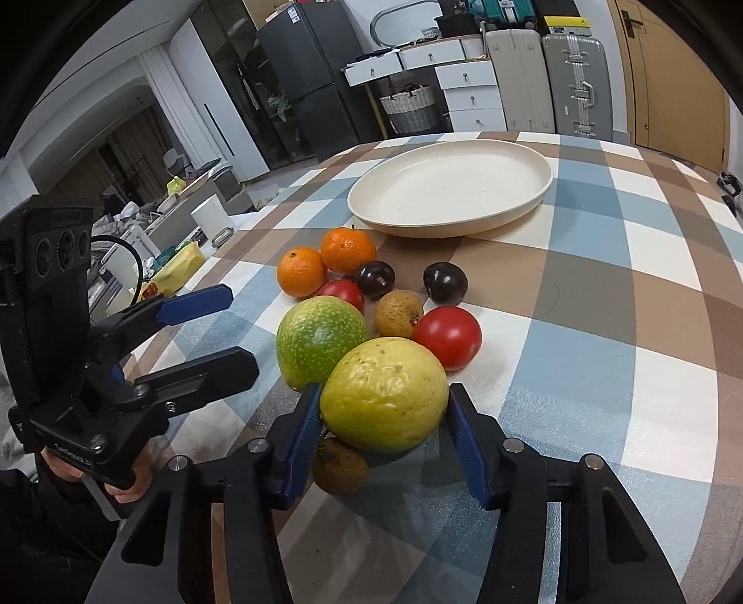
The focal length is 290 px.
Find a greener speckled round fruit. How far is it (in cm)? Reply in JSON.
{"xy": [321, 343], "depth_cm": 13.2}
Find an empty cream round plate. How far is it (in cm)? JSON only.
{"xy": [539, 195], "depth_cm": 18.7}
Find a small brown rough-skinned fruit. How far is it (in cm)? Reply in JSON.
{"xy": [339, 467], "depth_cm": 11.1}
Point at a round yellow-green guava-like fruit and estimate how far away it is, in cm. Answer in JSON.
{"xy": [384, 394], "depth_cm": 10.1}
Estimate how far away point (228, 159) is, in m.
2.861
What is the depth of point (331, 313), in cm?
13.9
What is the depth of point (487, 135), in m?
0.386
